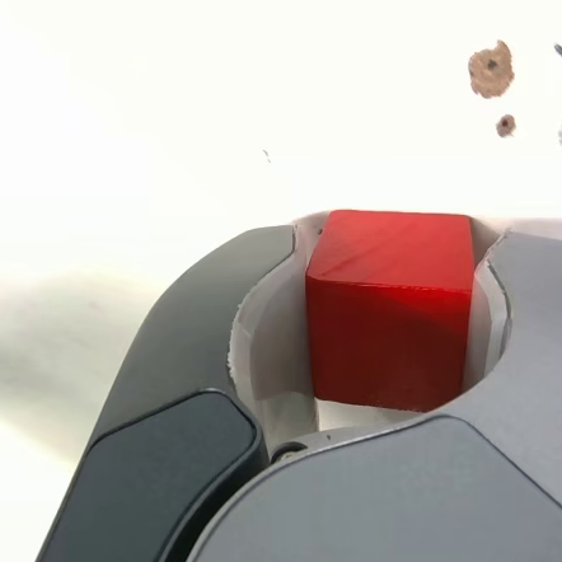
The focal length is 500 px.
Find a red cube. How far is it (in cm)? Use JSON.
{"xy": [389, 275], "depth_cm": 11.4}
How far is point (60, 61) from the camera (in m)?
0.146
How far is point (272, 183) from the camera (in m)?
0.150
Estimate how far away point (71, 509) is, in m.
0.061
